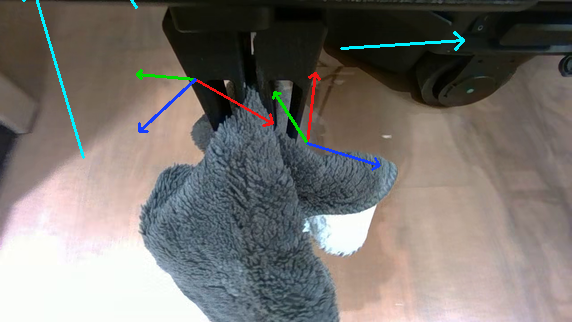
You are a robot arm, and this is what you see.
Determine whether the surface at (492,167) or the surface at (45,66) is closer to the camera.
The surface at (492,167).

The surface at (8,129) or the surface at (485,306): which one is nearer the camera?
The surface at (485,306).

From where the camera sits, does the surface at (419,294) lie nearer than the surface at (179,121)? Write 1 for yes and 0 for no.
1

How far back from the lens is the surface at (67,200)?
448 millimeters.

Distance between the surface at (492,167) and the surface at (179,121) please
537 millimeters.

